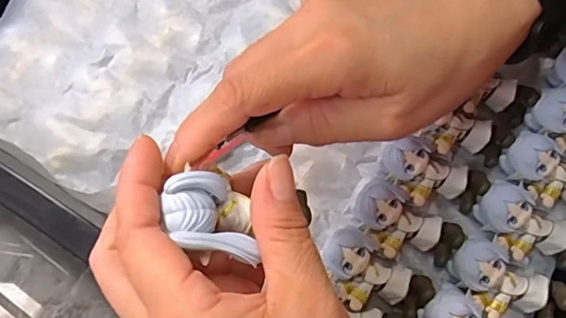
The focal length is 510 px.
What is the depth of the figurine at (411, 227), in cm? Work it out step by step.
Opposite edges: (354, 199), (451, 258)
Actual size ~ 6.7 cm
Size in pixels = sqrt((451 - 354)**2 + (258 - 199)**2) = 114 px
Distance from the camera = focal length * actual size / size in pixels = 510 * 6.7 / 114 = 30.0 cm
